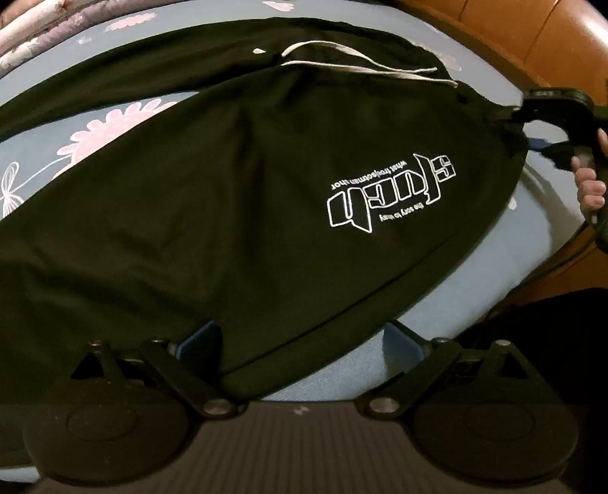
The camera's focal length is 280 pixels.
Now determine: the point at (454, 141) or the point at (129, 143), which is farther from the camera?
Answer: point at (454, 141)
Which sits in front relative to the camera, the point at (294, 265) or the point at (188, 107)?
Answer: point at (294, 265)
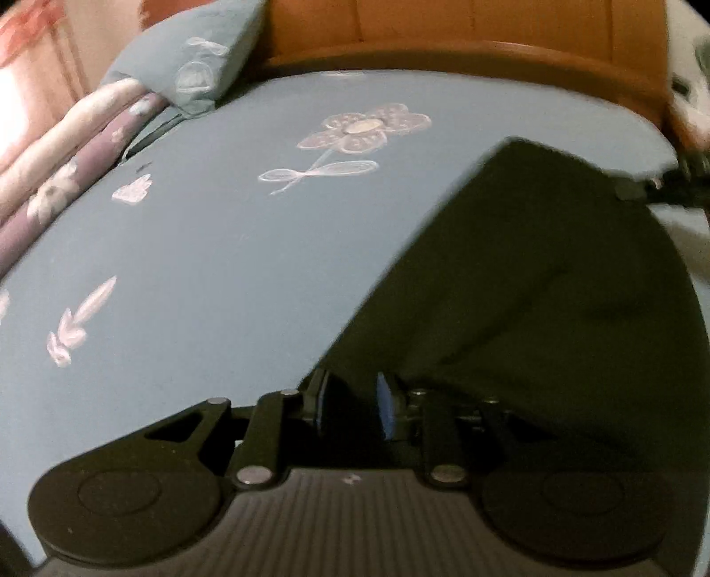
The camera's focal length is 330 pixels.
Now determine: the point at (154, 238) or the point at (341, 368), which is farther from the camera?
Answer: point at (154, 238)
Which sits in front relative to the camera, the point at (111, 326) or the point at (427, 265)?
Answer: point at (427, 265)
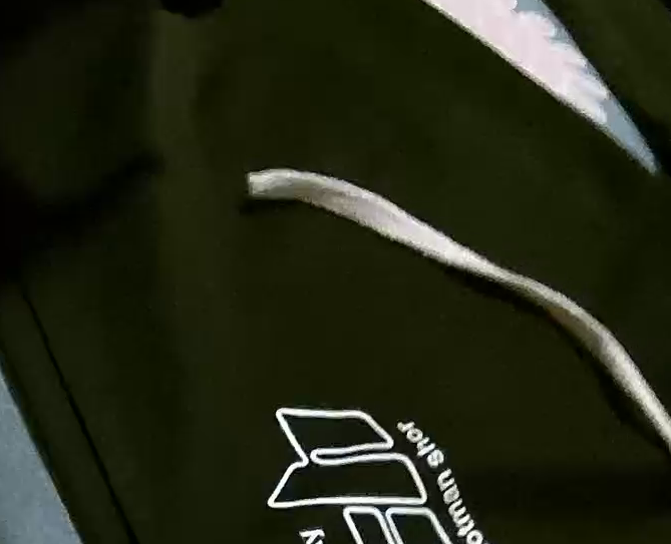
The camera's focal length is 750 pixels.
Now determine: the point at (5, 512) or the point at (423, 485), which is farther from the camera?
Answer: point at (423, 485)
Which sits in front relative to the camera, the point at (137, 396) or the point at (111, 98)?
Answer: point at (137, 396)
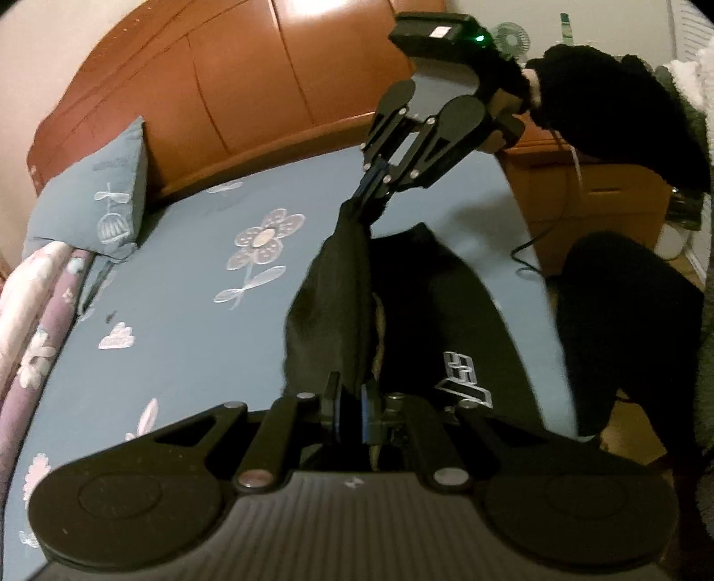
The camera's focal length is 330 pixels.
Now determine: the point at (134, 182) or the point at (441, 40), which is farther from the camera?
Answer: point at (134, 182)
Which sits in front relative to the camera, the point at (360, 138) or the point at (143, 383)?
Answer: point at (143, 383)
